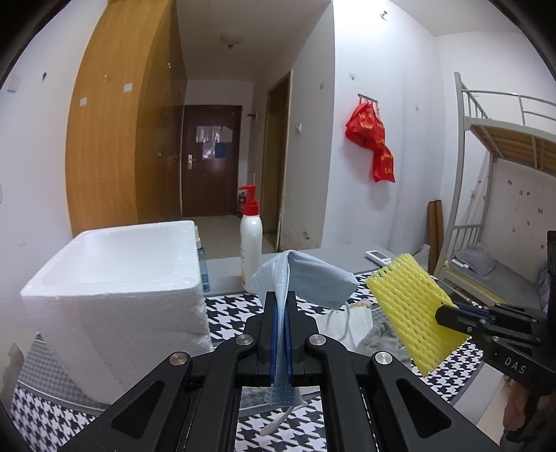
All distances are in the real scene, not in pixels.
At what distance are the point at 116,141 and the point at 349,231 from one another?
176.5 cm

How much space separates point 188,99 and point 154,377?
13.456ft

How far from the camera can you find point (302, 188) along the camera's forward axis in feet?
5.829

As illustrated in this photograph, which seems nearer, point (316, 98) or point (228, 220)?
point (316, 98)

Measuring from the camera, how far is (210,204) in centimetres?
370.0

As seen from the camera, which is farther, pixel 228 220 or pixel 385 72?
pixel 228 220

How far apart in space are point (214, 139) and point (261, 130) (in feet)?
3.426

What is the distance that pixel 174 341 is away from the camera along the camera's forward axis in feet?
0.454

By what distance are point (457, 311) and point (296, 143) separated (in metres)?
1.918

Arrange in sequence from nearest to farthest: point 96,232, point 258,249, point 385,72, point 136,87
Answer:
point 96,232 < point 258,249 < point 136,87 < point 385,72

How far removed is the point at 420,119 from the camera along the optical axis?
1482mm

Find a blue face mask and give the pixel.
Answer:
(306, 278)

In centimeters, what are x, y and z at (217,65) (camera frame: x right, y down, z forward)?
(-95.8, -268.9, 233.8)

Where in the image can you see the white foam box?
(115, 278)

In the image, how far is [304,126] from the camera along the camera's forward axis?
1.631 m

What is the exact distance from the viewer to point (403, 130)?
145.4cm

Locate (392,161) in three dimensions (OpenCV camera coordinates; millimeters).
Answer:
(873, -616, 1405)

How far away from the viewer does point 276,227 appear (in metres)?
2.895

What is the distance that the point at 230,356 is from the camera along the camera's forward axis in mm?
69
